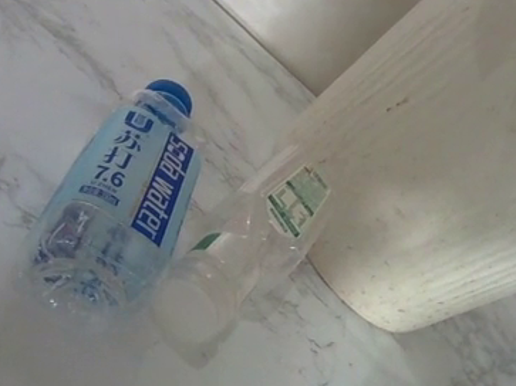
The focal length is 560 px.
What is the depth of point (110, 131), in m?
0.27
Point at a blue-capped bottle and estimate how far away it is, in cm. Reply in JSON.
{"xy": [100, 246], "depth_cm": 22.6}
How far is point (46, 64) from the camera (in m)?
0.33
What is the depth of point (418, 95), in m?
0.36
